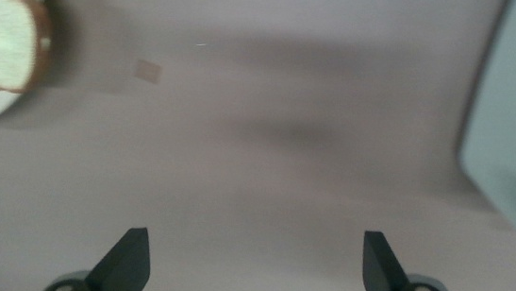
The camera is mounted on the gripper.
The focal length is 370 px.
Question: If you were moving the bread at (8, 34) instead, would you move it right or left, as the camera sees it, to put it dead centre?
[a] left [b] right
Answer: [b] right

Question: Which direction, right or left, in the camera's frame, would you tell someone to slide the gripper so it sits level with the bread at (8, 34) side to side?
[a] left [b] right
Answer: [a] left

